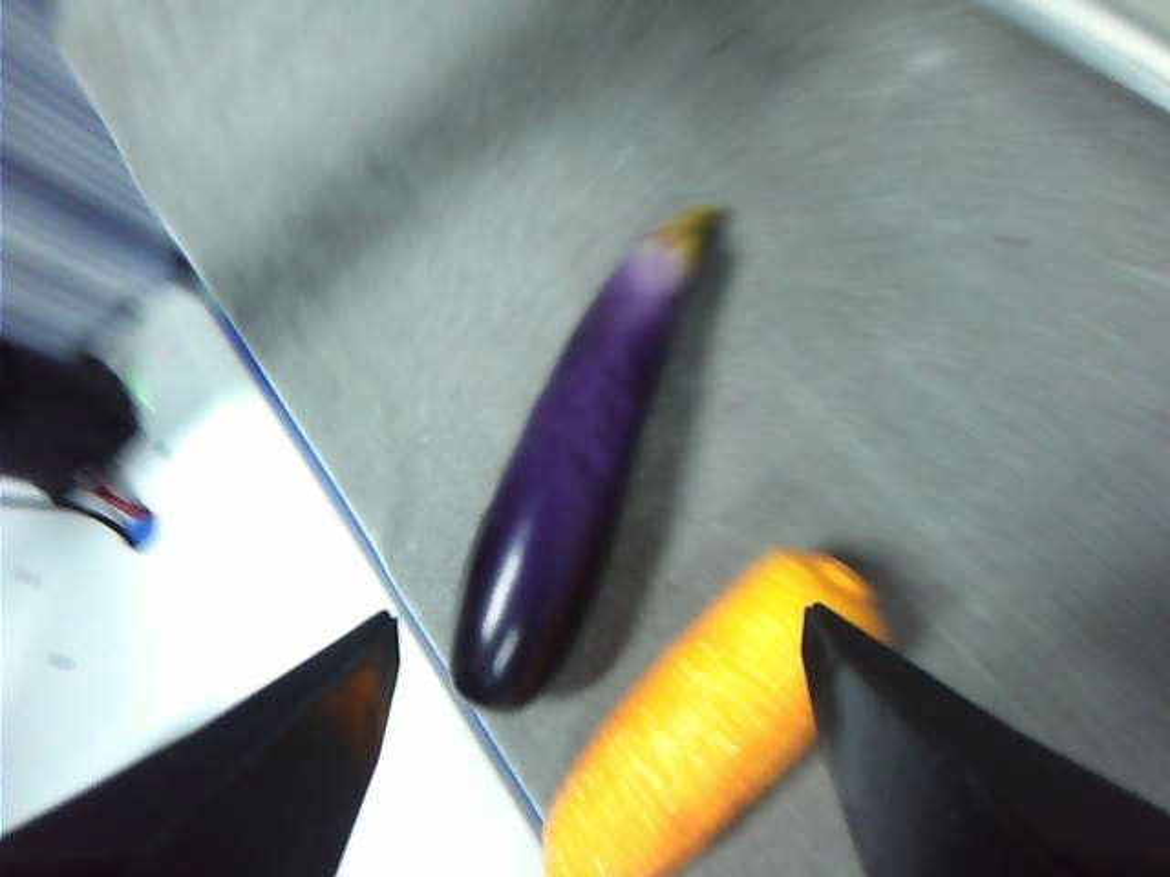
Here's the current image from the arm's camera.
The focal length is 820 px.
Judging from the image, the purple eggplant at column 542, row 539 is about 18.4 cm long.
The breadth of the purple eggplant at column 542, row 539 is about 4.0 cm.
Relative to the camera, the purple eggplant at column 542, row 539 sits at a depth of 26.8 cm.
